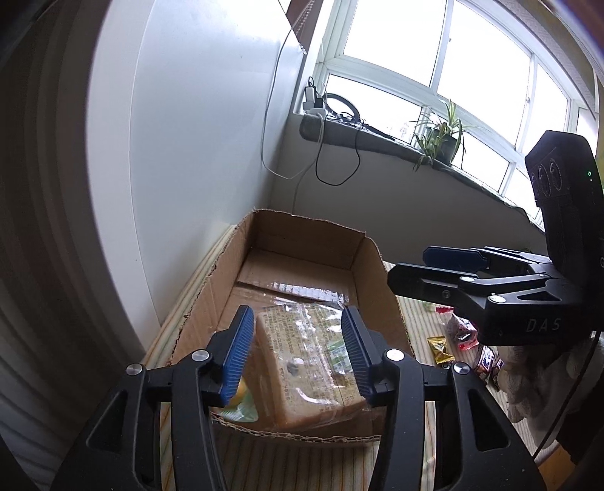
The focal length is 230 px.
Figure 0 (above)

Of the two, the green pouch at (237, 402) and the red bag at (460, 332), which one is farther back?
the red bag
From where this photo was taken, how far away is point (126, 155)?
0.10 m
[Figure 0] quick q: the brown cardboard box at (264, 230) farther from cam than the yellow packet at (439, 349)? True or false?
true
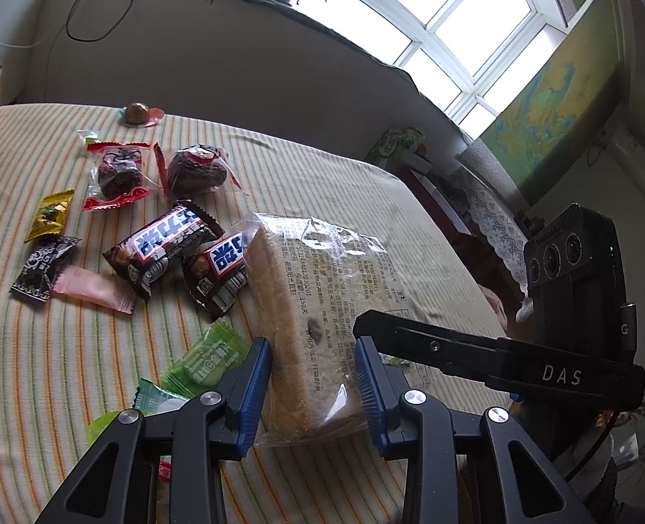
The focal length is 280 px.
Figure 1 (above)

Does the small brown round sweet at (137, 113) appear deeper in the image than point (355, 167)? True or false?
false
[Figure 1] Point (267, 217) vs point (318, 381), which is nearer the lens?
point (318, 381)
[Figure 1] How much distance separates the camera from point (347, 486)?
0.12 m
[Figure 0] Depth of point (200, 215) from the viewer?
0.26 m
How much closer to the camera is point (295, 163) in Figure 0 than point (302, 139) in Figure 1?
0.11 m
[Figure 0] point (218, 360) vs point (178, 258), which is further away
point (178, 258)
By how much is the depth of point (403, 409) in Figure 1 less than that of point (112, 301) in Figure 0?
0.05 m
